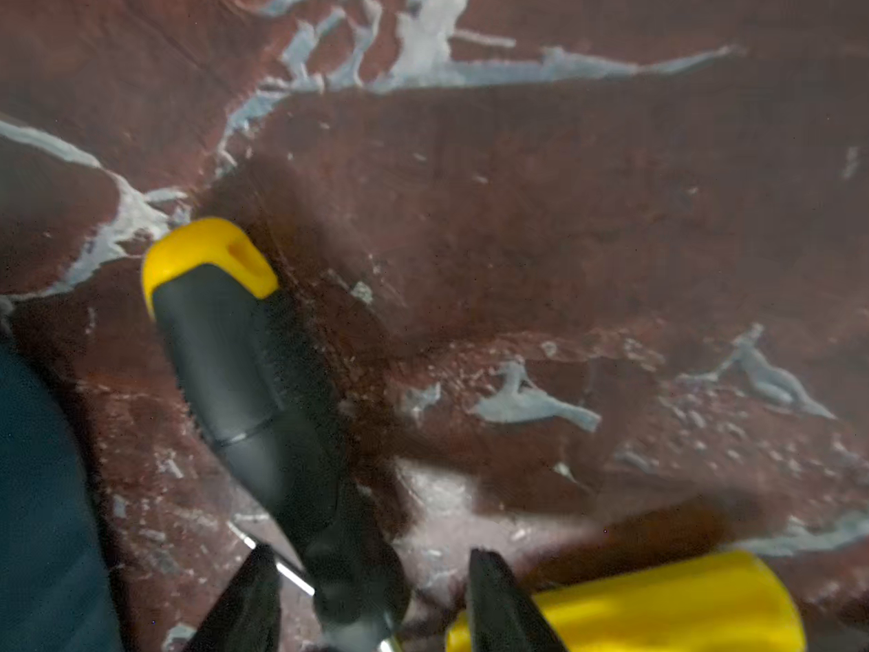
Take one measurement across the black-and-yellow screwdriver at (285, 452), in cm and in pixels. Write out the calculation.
Real span ≈ 8.7 cm
Edges: (184, 226), (374, 648)
Span in pixels = √((374 − 184)² + (648 − 226)²) = 463 px
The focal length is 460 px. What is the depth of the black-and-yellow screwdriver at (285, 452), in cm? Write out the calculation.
Distance from the camera = focal length × real span ÷ span in pixels = 460 × 8.7 ÷ 463 = 8.6 cm
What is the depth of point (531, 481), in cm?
10.3
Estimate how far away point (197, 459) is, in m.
0.119
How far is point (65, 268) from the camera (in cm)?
11.1
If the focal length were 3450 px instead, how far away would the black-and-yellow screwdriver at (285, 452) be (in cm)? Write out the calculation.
Distance from the camera = focal length × real span ÷ span in pixels = 3450 × 8.7 ÷ 463 = 64.8 cm
